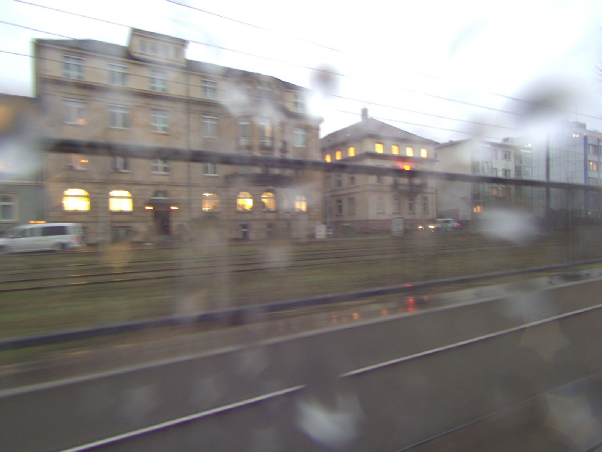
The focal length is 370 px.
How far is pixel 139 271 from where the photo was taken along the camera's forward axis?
314 inches

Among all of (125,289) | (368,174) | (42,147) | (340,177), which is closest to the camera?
(125,289)

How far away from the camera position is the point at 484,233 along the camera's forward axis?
336cm

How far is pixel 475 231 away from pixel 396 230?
31.4m

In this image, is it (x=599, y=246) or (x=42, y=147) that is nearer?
(x=599, y=246)

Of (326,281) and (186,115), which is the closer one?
(186,115)

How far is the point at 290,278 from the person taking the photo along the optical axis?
6256mm

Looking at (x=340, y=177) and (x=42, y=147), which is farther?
(x=340, y=177)

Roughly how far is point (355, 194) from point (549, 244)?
46.7 metres

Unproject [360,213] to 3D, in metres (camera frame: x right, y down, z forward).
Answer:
(7.87, -1.67, 49.59)

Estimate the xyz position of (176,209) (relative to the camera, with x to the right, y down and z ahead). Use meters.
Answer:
(-12.20, -1.57, 35.76)

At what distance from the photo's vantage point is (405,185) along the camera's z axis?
52.3 metres

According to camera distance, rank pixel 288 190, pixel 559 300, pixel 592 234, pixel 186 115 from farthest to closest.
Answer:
pixel 288 190 > pixel 592 234 > pixel 559 300 > pixel 186 115

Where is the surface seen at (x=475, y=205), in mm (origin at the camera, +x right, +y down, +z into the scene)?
(1540, -171, 3350)

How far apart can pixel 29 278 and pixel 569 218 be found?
9089 mm

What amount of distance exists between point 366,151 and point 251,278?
4396 cm

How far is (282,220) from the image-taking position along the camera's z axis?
39.4 m

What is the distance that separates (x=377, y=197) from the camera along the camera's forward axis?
163 ft

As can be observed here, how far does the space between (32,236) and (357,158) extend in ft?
126

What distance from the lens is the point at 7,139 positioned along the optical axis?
28805 millimetres

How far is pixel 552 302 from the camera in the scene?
143 inches

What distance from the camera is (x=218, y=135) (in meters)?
3.48

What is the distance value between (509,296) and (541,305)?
0.55 metres
